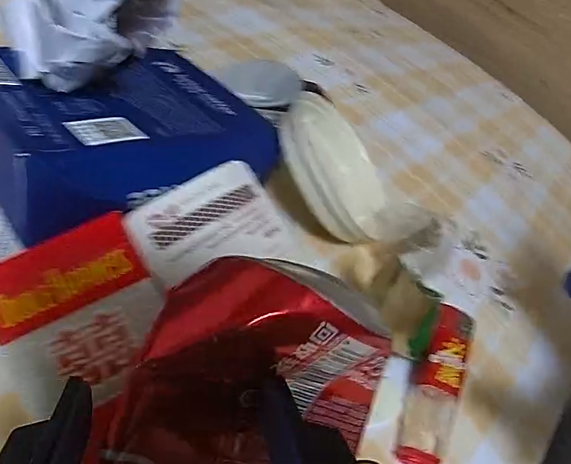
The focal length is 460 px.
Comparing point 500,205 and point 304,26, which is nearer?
point 500,205

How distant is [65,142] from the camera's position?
0.481 ft

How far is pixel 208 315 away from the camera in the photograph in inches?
4.34

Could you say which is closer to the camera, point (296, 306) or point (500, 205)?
point (296, 306)

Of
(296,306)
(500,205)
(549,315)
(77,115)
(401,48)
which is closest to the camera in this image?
(296,306)

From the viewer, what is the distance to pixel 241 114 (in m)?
0.240

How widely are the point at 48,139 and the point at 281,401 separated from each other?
11.7 cm

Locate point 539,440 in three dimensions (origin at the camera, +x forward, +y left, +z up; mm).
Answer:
(220, -157, -113)

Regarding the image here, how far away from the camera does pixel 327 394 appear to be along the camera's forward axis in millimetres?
115

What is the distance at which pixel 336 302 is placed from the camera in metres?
0.116

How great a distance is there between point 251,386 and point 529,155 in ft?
1.614

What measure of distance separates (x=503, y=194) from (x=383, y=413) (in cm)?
26.6

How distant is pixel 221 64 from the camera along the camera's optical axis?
367mm

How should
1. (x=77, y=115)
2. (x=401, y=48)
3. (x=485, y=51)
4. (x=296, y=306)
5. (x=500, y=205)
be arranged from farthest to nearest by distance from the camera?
(x=485, y=51)
(x=401, y=48)
(x=500, y=205)
(x=77, y=115)
(x=296, y=306)

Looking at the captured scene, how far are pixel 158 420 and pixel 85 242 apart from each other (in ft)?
0.216

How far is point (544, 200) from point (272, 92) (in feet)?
0.986

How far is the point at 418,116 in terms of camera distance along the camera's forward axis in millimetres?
420

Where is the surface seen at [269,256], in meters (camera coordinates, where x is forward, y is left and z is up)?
(0.185, 0.006, -0.010)

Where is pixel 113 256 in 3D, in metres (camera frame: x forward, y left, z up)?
(0.140, 0.055, -0.008)

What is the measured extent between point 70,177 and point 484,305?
0.250 metres

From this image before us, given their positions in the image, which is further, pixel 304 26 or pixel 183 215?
pixel 304 26

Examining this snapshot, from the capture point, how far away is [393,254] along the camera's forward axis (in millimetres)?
251

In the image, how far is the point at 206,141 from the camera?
196mm
